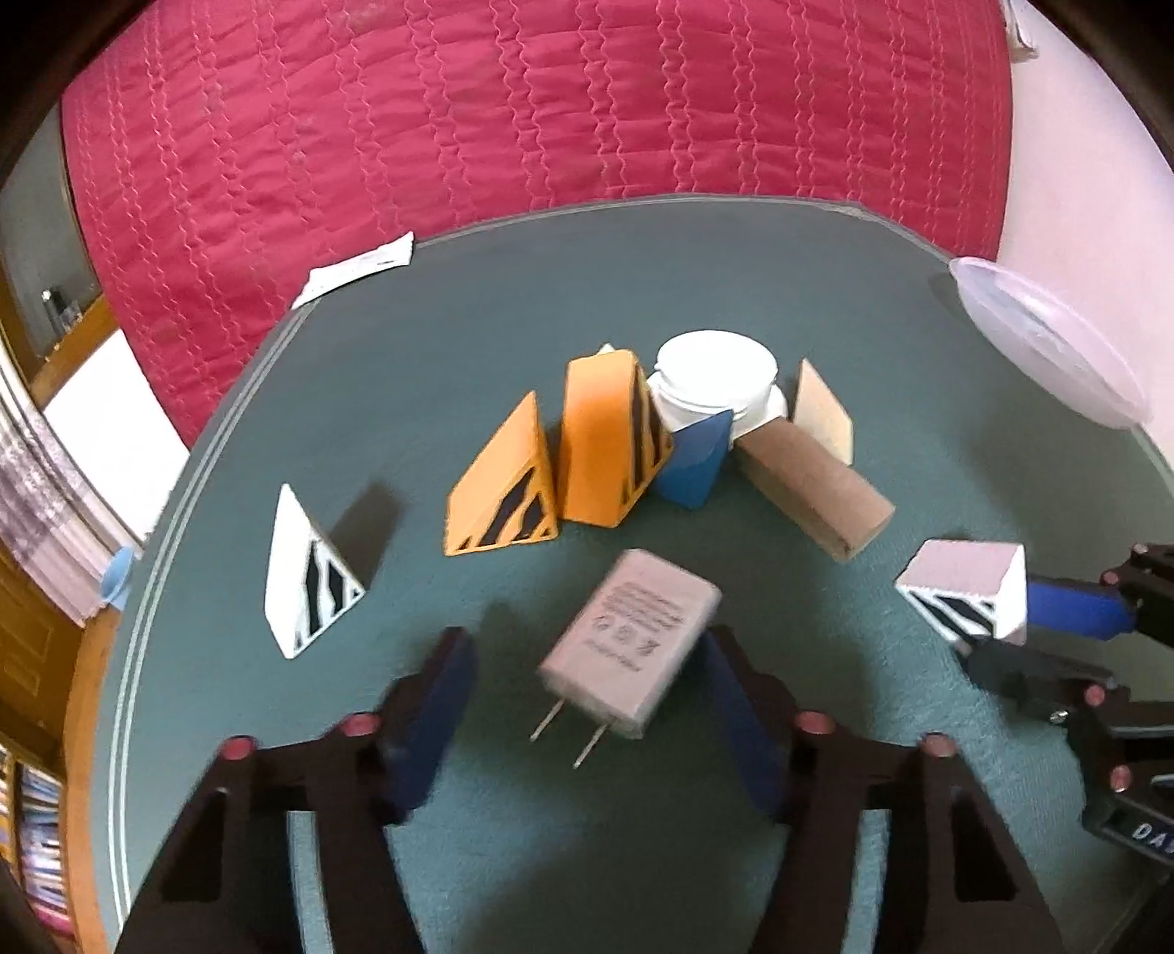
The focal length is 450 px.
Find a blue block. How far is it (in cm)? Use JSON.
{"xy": [694, 463], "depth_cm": 14.7}
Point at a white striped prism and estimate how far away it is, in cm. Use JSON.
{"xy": [301, 580], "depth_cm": 12.4}
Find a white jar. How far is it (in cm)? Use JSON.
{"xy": [716, 382], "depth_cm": 16.5}
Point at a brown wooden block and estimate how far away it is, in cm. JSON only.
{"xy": [815, 485], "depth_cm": 13.9}
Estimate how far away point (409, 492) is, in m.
0.178
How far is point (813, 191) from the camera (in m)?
0.492
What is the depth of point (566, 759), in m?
0.108
